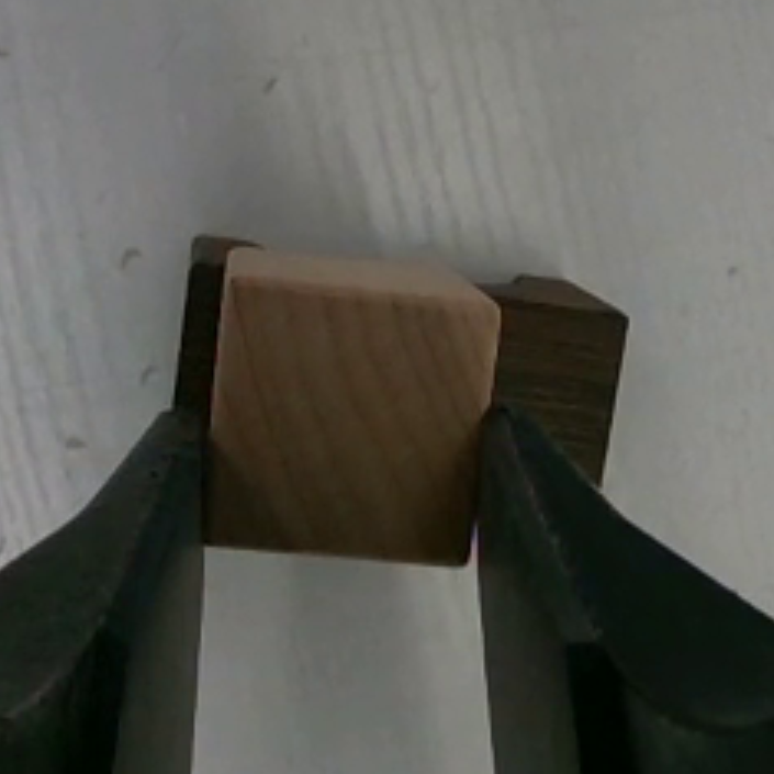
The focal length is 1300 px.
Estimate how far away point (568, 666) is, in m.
0.08
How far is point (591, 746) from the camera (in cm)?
6.4
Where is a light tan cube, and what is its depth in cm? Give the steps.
Pixel: (347, 403)
Edge pixels: (211, 394), (480, 422)
Apparent size = √((480 − 211)² + (422 − 394)²) = 270 px
Real size ≈ 2.9 cm
Depth = focal length × real size / apparent size = 1300 × 2.9 / 270 = 14.0 cm
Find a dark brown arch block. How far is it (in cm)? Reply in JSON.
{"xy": [568, 367], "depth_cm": 17.6}
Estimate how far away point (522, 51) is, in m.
0.19
